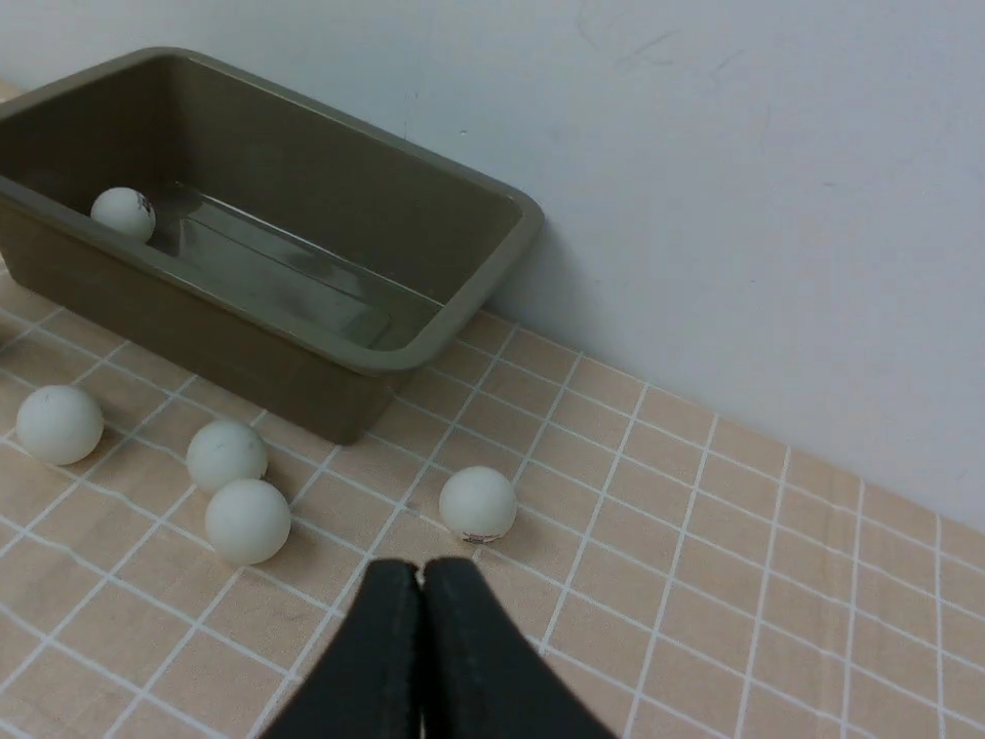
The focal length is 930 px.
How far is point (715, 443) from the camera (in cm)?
59.3
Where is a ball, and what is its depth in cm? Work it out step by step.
Location: (250, 506)
Edge pixels: (248, 479), (248, 565)
Span in pixels = 565 - 479 = 86 px
Actual span ≈ 3.9 cm
Depth = focal length × actual span / span in pixels = 930 × 3.9 / 86 = 42.2 cm
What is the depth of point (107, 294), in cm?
51.9
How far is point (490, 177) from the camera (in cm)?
60.6
